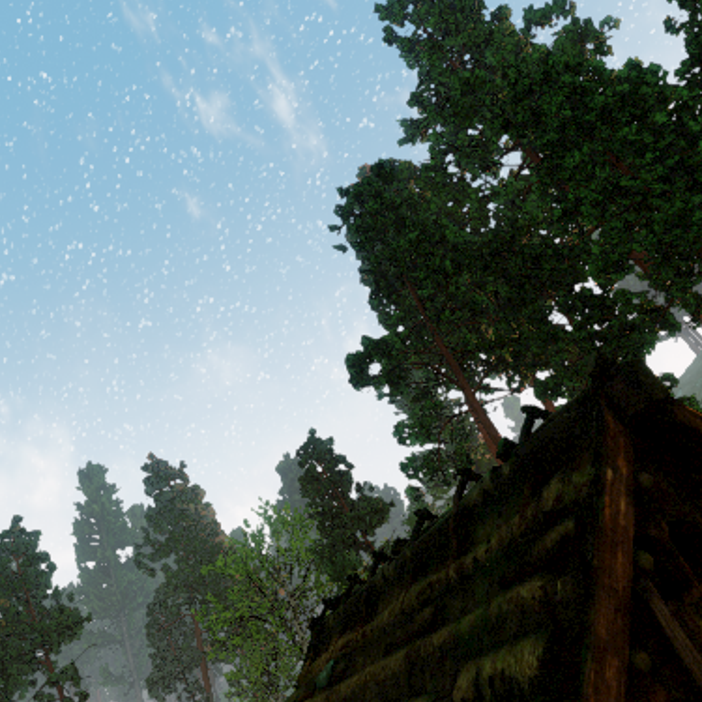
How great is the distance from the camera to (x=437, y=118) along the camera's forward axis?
5051 cm

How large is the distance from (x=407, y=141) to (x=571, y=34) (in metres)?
16.9

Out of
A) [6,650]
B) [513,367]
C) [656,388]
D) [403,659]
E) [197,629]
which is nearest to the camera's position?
[656,388]

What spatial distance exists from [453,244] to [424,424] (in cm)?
1155

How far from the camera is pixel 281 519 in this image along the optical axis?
5745 centimetres

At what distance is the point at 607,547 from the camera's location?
5.91 m

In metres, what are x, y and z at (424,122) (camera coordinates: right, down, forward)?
(7.00, -22.77, 64.15)

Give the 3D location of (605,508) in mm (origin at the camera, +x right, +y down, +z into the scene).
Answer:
(2552, 1624, 6225)

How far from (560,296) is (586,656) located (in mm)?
31201

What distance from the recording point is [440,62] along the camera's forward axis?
2380 inches

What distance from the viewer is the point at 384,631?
1057cm

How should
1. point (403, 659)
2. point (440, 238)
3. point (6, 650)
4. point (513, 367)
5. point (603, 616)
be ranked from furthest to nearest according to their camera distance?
point (6, 650)
point (440, 238)
point (513, 367)
point (403, 659)
point (603, 616)

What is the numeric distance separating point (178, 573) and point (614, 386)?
77192 mm

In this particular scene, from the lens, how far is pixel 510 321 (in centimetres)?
3710

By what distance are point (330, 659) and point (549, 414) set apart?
7959 millimetres

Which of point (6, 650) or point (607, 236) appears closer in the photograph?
point (607, 236)

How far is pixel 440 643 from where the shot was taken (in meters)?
7.74

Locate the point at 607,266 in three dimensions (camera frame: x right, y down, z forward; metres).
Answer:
(12.39, -3.95, 31.27)

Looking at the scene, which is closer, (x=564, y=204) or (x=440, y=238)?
(x=564, y=204)

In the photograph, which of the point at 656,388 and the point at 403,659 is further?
the point at 403,659

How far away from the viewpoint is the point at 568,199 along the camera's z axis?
32.6 meters

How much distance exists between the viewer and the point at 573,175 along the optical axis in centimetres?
3430

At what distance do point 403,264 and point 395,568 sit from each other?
32088 millimetres
